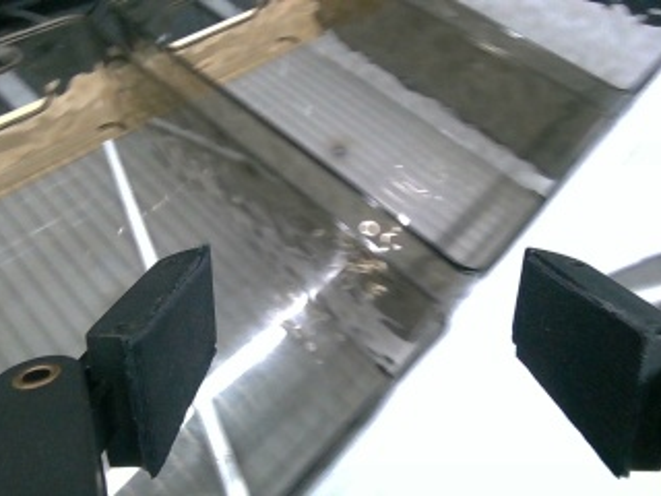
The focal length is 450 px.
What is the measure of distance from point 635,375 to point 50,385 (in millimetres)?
85

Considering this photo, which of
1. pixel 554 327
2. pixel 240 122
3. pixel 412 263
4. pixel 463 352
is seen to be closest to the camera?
pixel 554 327

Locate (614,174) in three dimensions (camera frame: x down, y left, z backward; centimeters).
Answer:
(-5.5, -21.3, -33.6)

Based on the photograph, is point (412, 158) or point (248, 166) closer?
point (248, 166)

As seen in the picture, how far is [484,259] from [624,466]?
0.215m

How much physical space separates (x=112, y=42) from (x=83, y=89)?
0.038 meters

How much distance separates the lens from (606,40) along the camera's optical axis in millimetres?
388

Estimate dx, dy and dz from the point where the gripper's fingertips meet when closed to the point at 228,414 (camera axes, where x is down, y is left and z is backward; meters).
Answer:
(0.072, 0.057, -0.100)

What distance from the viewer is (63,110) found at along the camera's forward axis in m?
0.280

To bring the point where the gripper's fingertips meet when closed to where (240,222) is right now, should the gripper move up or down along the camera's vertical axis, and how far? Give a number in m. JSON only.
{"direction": "up", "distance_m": 0.023}

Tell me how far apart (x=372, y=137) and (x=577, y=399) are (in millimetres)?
270

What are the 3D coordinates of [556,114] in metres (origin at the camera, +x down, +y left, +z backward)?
(-0.087, -0.147, -0.291)

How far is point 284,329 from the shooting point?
0.786 feet

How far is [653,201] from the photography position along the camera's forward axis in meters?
0.325

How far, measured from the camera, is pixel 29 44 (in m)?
0.245

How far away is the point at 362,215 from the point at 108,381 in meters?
0.140

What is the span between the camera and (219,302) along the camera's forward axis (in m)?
0.244

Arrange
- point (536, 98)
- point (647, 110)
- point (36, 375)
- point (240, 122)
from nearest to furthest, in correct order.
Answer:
point (36, 375)
point (240, 122)
point (536, 98)
point (647, 110)

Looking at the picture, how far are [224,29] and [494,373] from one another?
301 millimetres

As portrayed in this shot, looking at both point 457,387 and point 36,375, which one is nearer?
point 36,375

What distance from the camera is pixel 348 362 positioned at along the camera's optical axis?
23.4 centimetres

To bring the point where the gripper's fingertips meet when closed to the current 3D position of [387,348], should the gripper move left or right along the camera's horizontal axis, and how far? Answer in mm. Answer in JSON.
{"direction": "right", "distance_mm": 22}

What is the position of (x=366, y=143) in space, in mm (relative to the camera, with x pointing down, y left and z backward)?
(-75, -26, -323)

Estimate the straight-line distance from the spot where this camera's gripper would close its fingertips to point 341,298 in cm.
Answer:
14.1

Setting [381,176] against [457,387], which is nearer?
[457,387]

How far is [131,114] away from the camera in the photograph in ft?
0.994

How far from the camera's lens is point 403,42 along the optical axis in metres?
0.344
